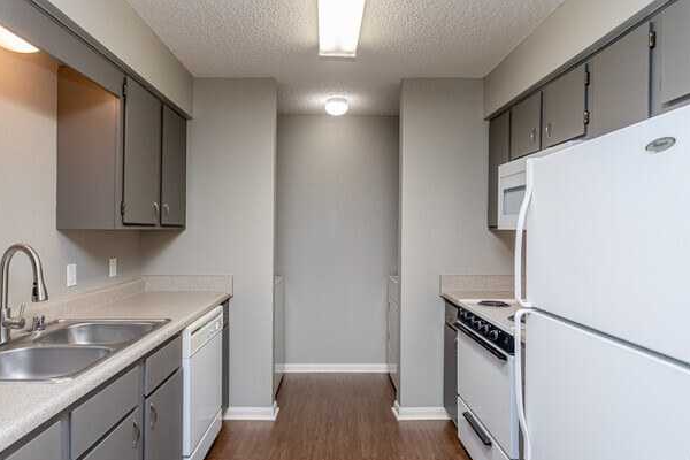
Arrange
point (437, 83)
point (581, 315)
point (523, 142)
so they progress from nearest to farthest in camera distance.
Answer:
point (581, 315), point (523, 142), point (437, 83)

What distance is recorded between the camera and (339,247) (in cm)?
423

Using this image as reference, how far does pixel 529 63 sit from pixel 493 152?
2.42 ft

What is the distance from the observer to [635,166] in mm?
1077

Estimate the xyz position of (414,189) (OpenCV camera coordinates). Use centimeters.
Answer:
(51, -30, 316)

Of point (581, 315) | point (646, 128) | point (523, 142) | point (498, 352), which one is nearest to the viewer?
point (646, 128)

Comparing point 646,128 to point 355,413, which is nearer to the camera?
point 646,128

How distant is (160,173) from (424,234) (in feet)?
5.99

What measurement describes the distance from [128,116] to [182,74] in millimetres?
836

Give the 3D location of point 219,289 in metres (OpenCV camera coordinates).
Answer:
(-0.91, 0.43, 3.15)

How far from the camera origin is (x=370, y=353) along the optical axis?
13.8 feet

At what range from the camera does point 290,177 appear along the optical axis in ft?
13.8

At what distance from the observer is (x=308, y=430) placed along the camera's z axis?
2.96m

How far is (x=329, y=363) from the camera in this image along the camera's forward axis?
4.21 metres

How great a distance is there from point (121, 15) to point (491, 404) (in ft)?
8.54

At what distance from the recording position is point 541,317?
5.01 ft

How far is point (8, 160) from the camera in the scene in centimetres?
183

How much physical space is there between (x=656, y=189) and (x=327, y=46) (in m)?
2.01

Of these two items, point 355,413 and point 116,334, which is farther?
point 355,413

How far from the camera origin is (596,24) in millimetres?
1814

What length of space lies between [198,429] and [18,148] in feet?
5.37

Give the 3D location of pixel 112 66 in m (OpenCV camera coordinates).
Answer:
(-1.10, -0.78, 2.06)

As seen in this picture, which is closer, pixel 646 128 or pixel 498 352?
pixel 646 128
